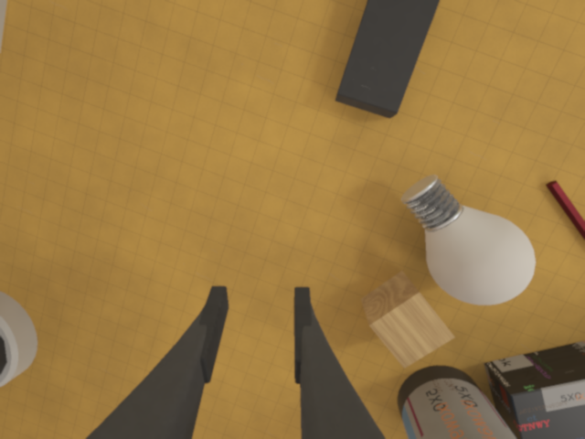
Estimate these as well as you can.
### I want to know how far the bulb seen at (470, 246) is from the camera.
approximately 16.4 centimetres

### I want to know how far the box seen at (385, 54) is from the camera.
approximately 17.7 centimetres

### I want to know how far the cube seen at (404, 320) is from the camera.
approximately 18.8 centimetres

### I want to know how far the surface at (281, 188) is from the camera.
approximately 21.8 centimetres

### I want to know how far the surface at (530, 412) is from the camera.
approximately 19.7 centimetres

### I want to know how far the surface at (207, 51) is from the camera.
approximately 20.5 centimetres

